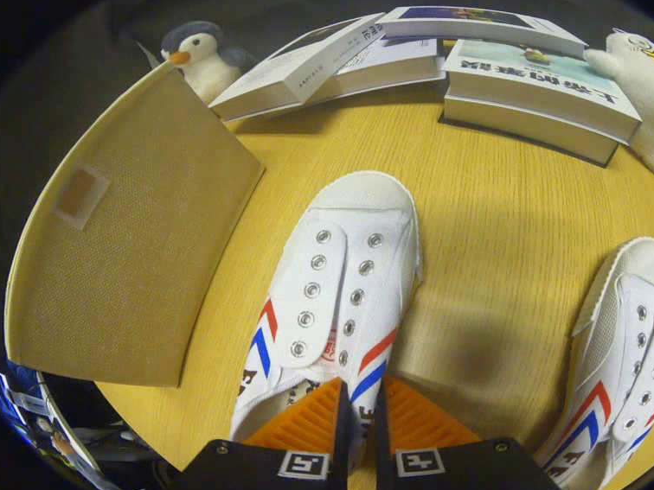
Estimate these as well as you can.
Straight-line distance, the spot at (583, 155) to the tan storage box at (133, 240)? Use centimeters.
About 37.9 centimetres.
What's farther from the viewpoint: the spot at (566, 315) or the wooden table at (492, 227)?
The wooden table at (492, 227) is further.
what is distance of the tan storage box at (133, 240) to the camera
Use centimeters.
Maybe 17.5 centimetres.
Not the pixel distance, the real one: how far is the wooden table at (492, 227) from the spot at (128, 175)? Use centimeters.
About 26.3 centimetres.
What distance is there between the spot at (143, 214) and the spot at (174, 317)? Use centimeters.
Straight line: 10.6 centimetres.
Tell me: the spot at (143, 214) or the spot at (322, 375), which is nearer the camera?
That's the spot at (322, 375).
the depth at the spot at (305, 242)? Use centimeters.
Maybe 16.9 centimetres.
